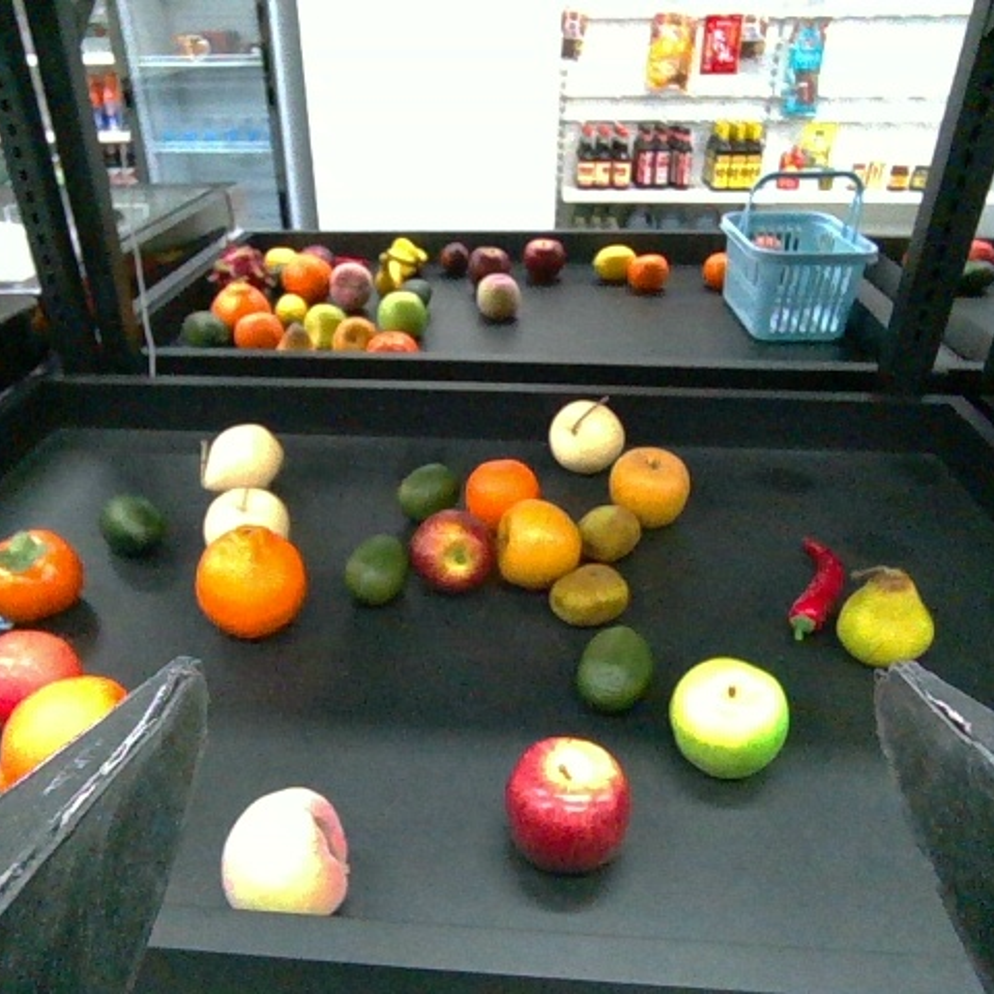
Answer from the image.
Query: Along the gripper's pointing direction, would the red apple lie beyond a 22 cm advance?
Result: yes
Query: Which way is the red apple from the fingertips, left or right, and how far? Measure in centimeters.
Result: right 5.2 cm
